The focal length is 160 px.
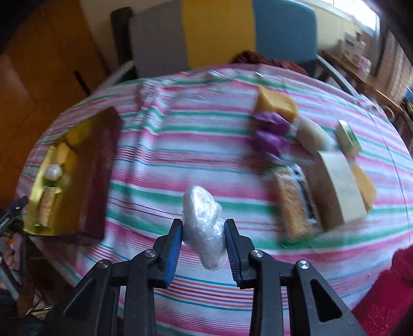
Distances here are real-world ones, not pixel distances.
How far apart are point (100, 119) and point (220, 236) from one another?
373 millimetres

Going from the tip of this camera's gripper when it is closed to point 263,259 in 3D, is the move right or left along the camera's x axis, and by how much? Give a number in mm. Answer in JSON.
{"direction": "right", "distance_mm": 29}

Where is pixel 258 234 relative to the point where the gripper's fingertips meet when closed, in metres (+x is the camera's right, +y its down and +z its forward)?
(0.066, 0.029, 0.046)

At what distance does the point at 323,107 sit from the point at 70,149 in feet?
2.28

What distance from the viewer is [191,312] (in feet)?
0.44

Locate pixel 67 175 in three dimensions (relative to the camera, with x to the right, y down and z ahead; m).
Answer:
(-0.329, -0.011, 0.282)

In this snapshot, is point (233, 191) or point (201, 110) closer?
point (233, 191)

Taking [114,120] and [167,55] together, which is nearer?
[114,120]

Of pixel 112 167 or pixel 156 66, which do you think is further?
pixel 156 66

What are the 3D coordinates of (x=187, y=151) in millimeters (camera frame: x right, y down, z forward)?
(-26, -47, 250)

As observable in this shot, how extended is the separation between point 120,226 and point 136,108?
0.951 ft

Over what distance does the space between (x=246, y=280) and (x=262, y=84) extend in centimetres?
40.6

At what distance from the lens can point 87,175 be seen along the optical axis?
0.871 feet

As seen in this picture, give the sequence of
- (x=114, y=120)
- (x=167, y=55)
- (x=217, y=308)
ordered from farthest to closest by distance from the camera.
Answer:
(x=167, y=55)
(x=114, y=120)
(x=217, y=308)

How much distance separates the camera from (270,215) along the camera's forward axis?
0.18 metres

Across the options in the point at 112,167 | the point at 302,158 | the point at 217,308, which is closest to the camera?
the point at 217,308

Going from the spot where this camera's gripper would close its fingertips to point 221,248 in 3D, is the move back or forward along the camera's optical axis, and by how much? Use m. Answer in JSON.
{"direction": "back", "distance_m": 0.022}

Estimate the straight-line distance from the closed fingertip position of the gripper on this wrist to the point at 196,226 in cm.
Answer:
2.8

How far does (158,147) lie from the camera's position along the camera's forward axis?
0.26 m

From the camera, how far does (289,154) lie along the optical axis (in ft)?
0.75

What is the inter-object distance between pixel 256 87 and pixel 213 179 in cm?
27.2

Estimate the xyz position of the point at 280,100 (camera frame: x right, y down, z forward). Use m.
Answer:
(0.138, -0.142, 0.233)

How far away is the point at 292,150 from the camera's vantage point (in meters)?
0.23

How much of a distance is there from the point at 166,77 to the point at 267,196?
49.0 centimetres

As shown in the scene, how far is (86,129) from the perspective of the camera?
0.31 meters

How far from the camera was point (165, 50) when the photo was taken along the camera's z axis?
69.0 centimetres

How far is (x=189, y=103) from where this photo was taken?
317 mm
